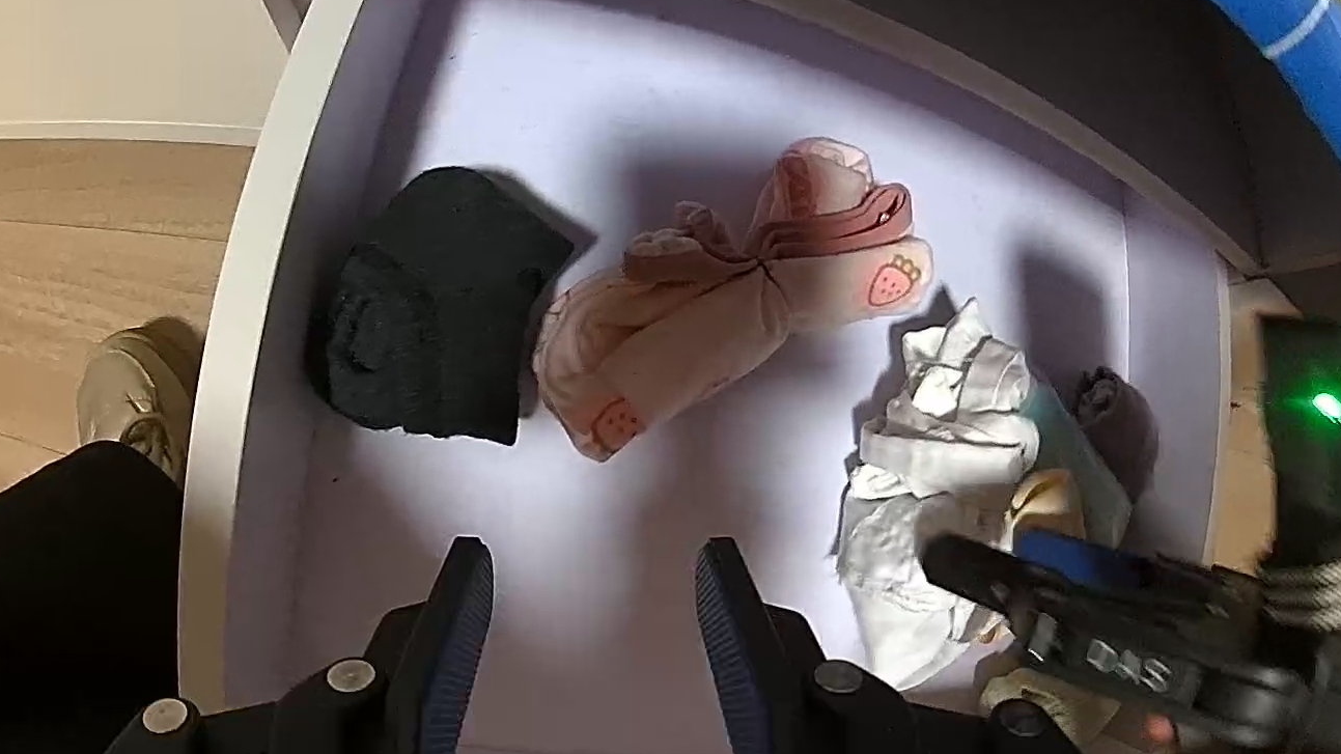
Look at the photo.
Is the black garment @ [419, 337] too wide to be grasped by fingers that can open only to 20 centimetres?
No.

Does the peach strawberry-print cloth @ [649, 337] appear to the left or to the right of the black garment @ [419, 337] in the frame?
right

